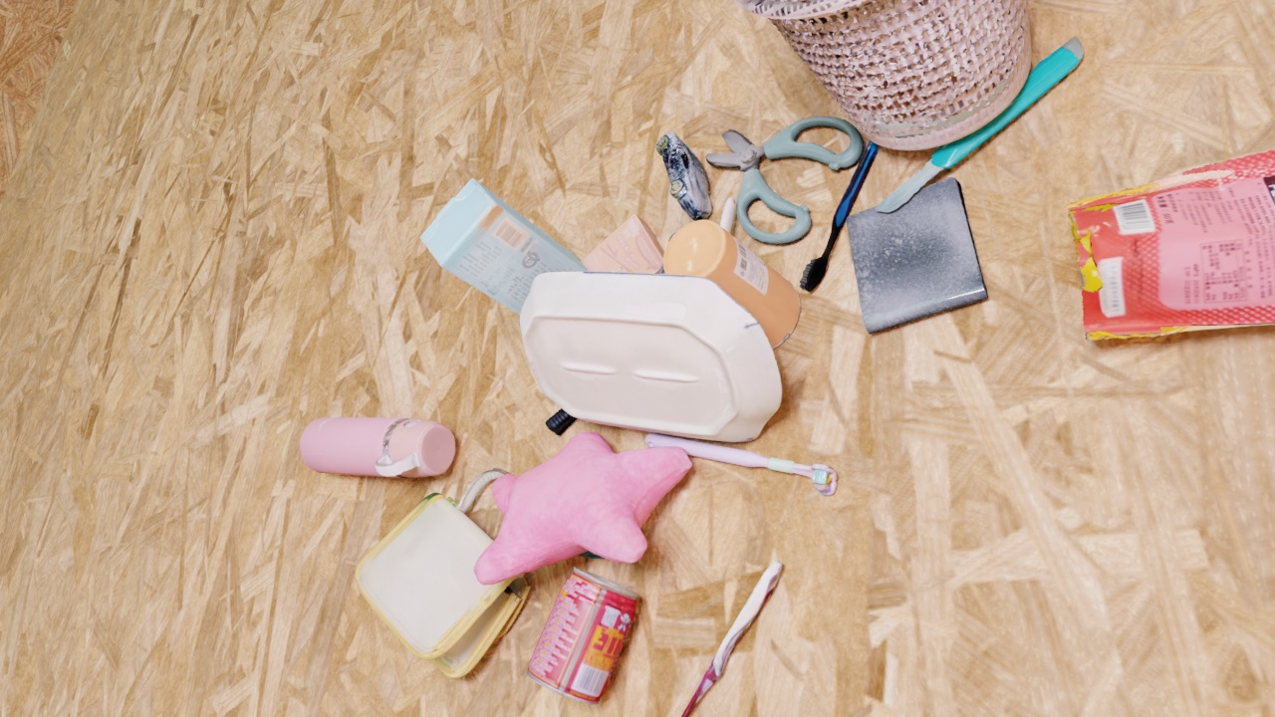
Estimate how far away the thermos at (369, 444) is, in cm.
99.5
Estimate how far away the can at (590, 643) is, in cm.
75.3
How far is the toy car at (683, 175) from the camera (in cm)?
90.7
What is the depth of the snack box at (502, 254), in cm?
86.4
